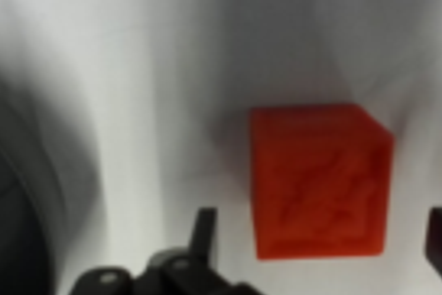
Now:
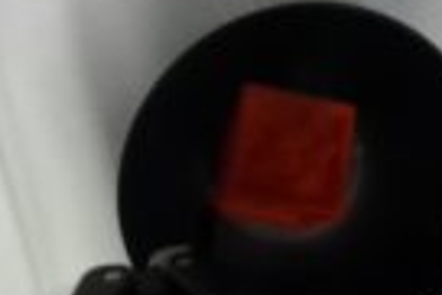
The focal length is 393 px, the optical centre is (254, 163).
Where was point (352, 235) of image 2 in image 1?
[14, 271]
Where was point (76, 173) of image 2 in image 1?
out of view
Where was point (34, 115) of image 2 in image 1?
out of view
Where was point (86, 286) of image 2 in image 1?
on the gripper
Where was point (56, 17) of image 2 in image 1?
out of view
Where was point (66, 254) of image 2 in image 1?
out of view
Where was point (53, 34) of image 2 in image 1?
out of view
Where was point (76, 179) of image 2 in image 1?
out of view
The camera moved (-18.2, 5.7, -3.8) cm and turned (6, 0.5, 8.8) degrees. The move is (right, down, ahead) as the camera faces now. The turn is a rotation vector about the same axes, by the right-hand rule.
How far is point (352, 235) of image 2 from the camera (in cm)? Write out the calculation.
In image 1: (14, 271)
Lens distortion: small
Corrected for the turn = (14, 271) rotated by (-6, -0.5, -8.8) degrees = (23, 355)
Shift in x = 23 − 352 = -329 px
Pixels from centre = 23 − 254 = -231 px
Depth = (focal length × move right − pixels from centre × move ahead) / shift = (393 × (-18.2) − (-231) × (-3.8)) / (-329) = (-7152.6 − 877.8) / (-329) = -8030.4 / (-329) = 24.4 cm
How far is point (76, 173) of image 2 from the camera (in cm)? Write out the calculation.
In image 1: out of view, so can't triangulate
Depth ≈ 22.9 cm
